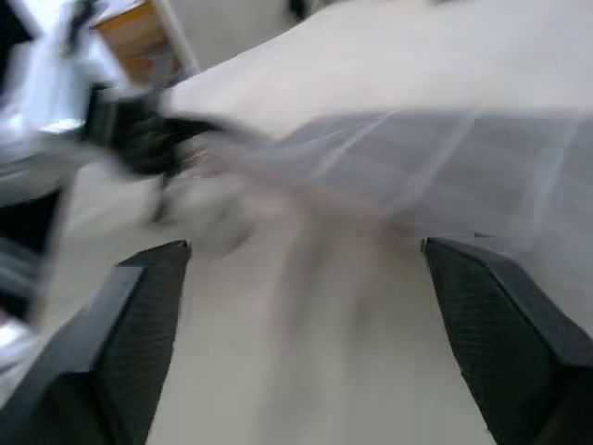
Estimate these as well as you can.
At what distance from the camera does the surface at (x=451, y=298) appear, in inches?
3.4 in.
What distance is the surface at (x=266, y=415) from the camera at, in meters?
0.149 m.
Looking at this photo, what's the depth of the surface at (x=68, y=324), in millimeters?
63 mm.
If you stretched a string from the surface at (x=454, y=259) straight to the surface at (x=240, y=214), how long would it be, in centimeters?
19.0 cm.
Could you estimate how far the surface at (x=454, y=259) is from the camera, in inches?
3.3 in.
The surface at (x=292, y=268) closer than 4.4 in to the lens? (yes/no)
No.
